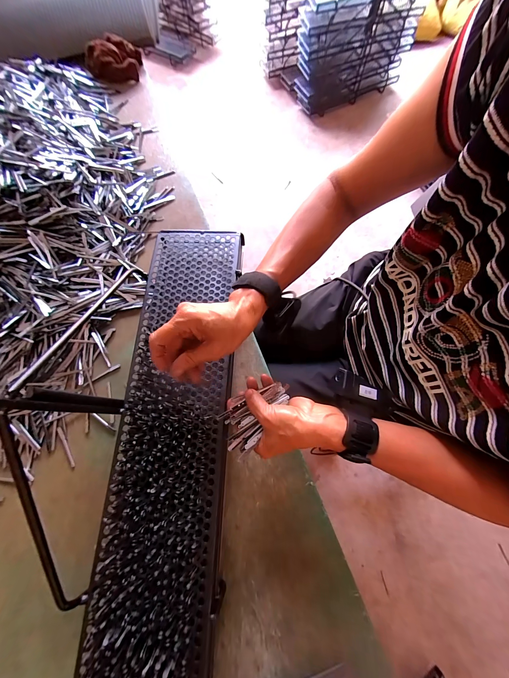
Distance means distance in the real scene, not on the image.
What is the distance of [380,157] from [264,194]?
3.792 feet

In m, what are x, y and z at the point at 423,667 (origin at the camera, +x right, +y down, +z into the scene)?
(0.463, 0.904, 0.705)

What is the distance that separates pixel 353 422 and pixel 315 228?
0.765 ft

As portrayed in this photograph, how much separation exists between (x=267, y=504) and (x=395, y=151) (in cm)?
45.3

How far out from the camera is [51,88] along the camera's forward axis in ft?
1.905

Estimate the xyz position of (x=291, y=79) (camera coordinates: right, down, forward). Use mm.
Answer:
(194, -1351, 1337)

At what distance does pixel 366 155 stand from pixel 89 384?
505 mm

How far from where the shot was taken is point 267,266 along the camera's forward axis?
12.35 inches

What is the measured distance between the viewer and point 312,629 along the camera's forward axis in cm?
32.6

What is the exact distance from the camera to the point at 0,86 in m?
0.557

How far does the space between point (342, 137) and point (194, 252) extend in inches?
55.14

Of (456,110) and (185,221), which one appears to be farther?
(185,221)

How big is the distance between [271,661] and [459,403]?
0.391 metres

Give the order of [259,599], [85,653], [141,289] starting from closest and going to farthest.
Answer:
[85,653] → [259,599] → [141,289]

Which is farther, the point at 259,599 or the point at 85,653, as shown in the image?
the point at 259,599

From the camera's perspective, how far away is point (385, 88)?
1.405 meters

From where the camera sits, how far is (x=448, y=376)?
0.253 meters

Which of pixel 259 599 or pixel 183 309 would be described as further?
pixel 259 599

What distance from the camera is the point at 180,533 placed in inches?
11.90

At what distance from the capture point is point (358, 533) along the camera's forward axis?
2.798 ft

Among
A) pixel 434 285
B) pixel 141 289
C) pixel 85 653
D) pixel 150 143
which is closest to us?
pixel 434 285

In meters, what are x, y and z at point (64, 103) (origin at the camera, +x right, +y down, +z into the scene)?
(-0.431, -0.534, 0.581)

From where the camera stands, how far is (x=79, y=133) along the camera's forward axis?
0.551 meters
